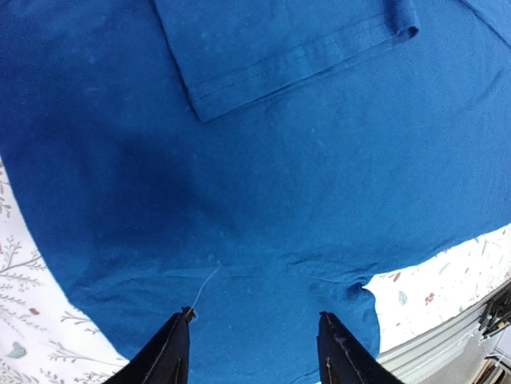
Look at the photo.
How far are the pincers' tips from the blue cloth seen at <309, 146>, in centimetres? Tell me briefly. 10.2 cm, roughly.
How far are the pincers' tips from the bare floral table cover seen at <52, 344>, in centimetres? Tell me briefly. 15.6 cm, roughly.
